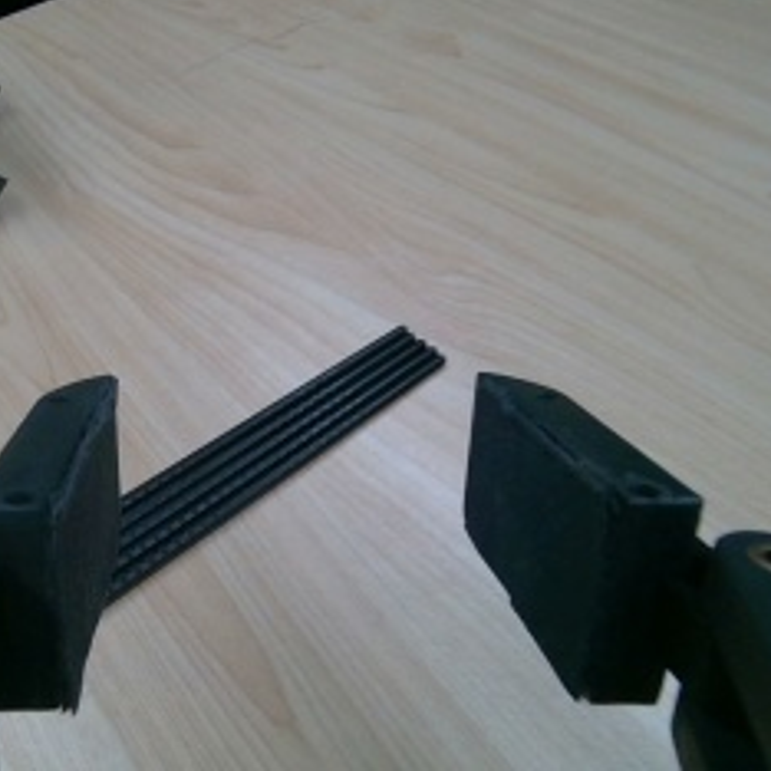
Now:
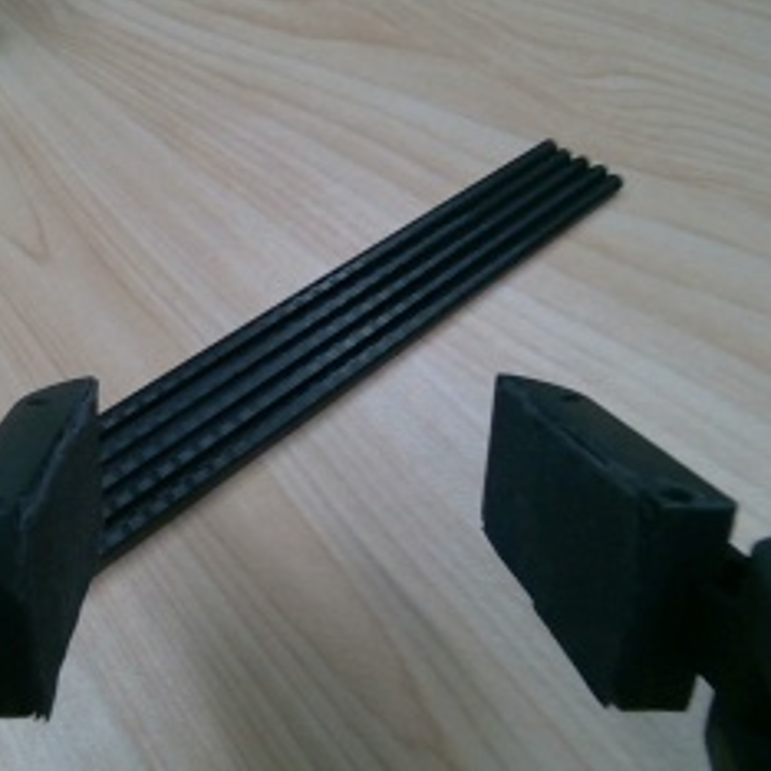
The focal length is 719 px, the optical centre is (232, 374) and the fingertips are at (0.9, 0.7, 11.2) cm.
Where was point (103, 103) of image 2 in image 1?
[97, 273]
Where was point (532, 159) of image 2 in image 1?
[391, 338]
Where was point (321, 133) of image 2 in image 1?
[251, 308]
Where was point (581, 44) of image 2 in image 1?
[436, 248]
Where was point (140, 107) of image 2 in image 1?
[124, 277]
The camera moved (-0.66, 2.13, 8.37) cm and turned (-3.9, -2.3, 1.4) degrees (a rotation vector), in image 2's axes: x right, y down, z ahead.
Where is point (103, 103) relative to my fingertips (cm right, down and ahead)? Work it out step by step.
In image 1: (97, 273)
Lens distortion: small
With the camera's turn undone = (97, 273) rotated by (3.9, 2.3, -1.4) degrees = (122, 226)
Parallax in y = 226 - 103 = 123 px
Pixels from centre = 226 - 374 = -148 px
Depth = (focal length × move down - pixels from centre × move ahead) / parallax = (719 × 2.13 - (-148) × 8.37) / 123 = (1531.47 - (-1238.76)) / 123 = 2770.23 / 123 = 22.5 cm
Right of the camera = (x - centre x) × depth / focal length = (103 - 232) × 22.5 / 719 = -4.0 cm
Down from the camera = (y - centre y) × depth / focal length = (103 - 374) × 22.5 / 719 = -8.5 cm
Offset = (right, down, depth) - fingertips = (-4.0, -8.5, 22.5) - (0.9, 0.7, 11.2) = (-4.9, -9.2, 11.3) cm
Between the fingers? no
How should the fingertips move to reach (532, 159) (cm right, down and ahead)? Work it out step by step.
In image 1: (391, 338)
Lens distortion: small
With the camera's turn undone = (391, 338) rotated by (3.9, 2.3, -1.4) degrees = (421, 284)
Parallax in y = 284 - 159 = 125 px
Pixels from centre = 284 - 374 = -90 px
Depth = (focal length × move down - pixels from centre × move ahead) / parallax = (719 × 2.13 - (-90) × 8.37) / 125 = (1531.47 - (-753.3)) / 125 = 2284.77 / 125 = 18.3 cm
Right of the camera = (x - centre x) × depth / focal length = (532 - 232) × 18.3 / 719 = 7.6 cm
Down from the camera = (y - centre y) × depth / focal length = (159 - 374) × 18.3 / 719 = -5.5 cm
Offset = (right, down, depth) - fingertips = (7.6, -5.5, 18.3) - (0.9, 0.7, 11.2) = (6.7, -6.2, 7.1) cm
Between the fingers? no
